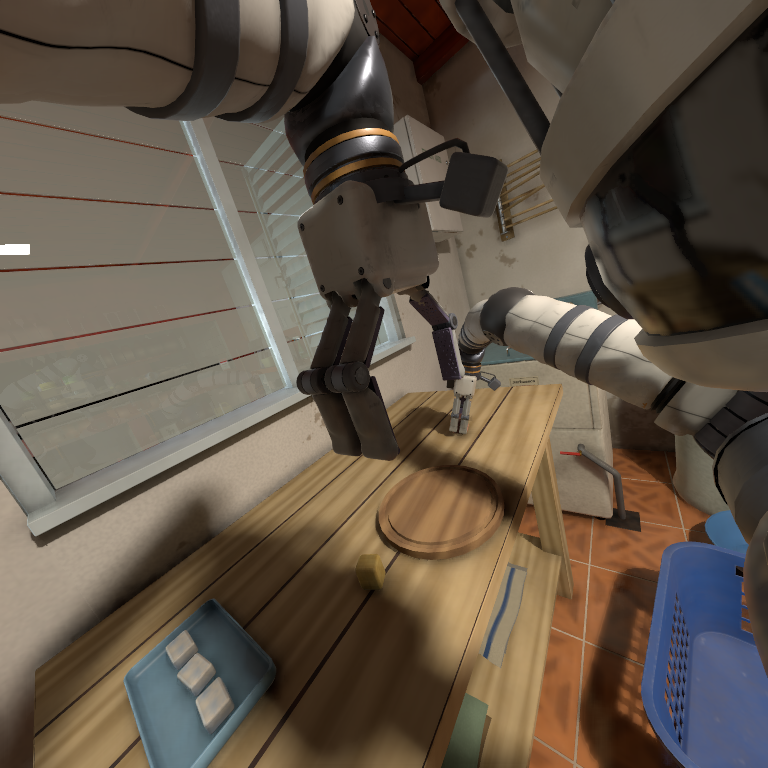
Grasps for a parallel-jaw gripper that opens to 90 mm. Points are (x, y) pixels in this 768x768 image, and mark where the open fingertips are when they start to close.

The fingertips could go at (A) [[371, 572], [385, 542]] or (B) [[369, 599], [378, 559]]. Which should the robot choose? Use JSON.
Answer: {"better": "B", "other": "finger_hits_object"}

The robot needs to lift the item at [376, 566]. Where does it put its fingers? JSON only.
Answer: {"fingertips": [[357, 596], [385, 560]]}

